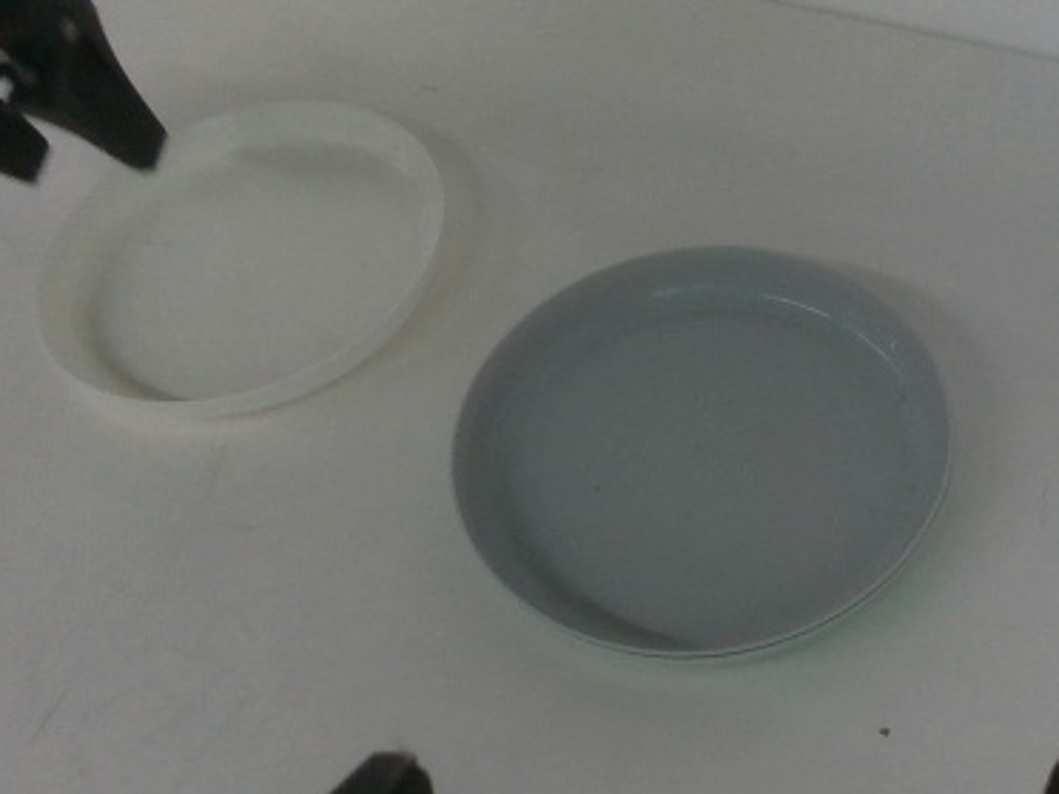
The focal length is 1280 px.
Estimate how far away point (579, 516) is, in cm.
47.8
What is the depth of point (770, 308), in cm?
52.3
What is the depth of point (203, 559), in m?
0.505
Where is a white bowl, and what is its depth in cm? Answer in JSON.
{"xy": [249, 257], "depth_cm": 59.8}
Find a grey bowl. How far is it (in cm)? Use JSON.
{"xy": [704, 451], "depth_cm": 48.7}
